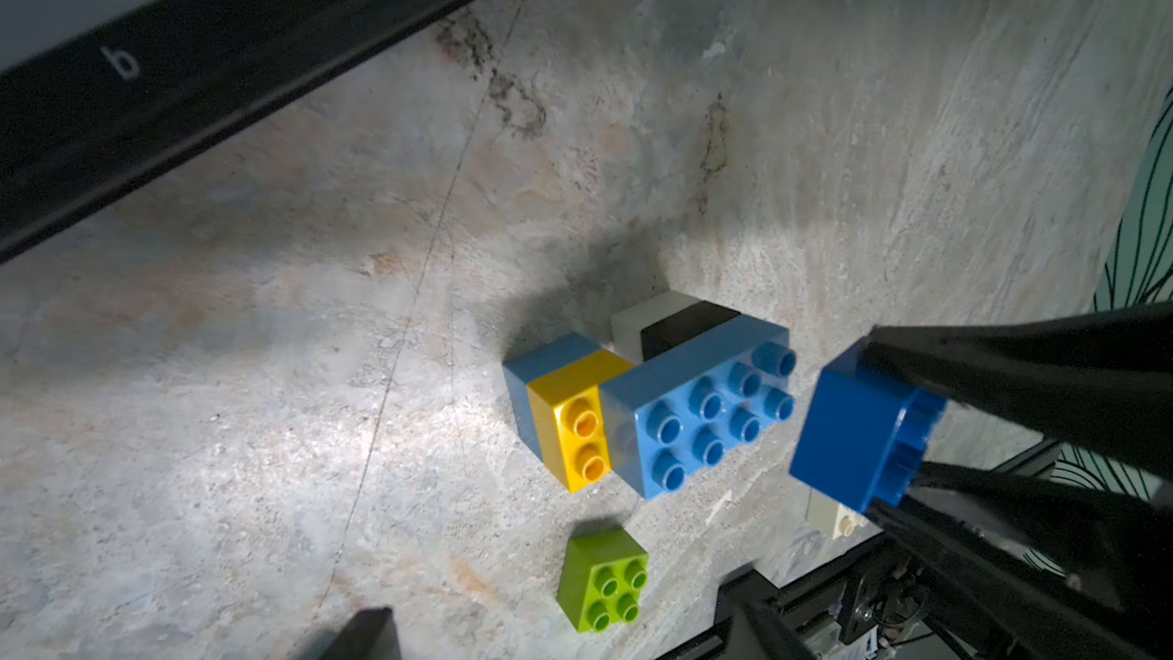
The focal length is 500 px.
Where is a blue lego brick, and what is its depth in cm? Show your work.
Pixel: (873, 416)
Edges: (828, 496), (892, 377)
Size in the image = √((892 − 828)² + (496 − 377)²) = 135 px
True size ≈ 3.3 cm
Depth = focal length × true size / size in the image = 500 × 3.3 / 135 = 12.2 cm
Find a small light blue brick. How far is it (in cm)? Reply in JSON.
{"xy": [567, 348], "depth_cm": 17.9}
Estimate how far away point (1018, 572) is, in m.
0.117
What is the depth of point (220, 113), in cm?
8.9
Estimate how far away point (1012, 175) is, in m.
0.325
